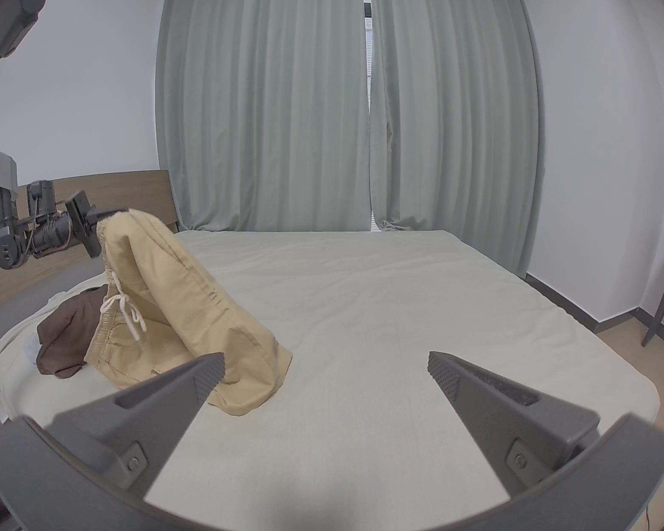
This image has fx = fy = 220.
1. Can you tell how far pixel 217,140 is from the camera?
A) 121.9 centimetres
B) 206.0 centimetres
A
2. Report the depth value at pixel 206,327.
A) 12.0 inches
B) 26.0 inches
A
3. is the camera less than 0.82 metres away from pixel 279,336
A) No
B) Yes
B
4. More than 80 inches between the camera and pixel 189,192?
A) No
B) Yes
A
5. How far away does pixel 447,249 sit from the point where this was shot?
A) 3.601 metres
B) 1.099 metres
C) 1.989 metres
B
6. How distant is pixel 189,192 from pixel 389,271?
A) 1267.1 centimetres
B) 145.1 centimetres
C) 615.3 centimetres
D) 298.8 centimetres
B
